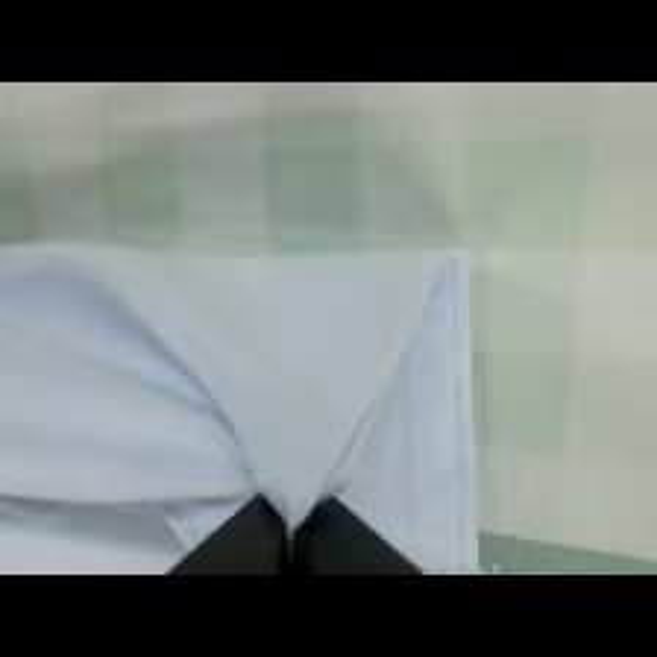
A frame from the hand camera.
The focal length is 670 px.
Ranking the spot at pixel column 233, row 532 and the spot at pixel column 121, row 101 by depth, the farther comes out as the spot at pixel column 121, row 101.
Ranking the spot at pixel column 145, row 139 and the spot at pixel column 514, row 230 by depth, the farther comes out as the spot at pixel column 145, row 139.
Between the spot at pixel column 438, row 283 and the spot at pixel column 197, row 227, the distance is four inches.
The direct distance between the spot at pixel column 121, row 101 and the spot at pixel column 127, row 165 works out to one inch.
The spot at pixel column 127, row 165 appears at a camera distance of twelve inches.
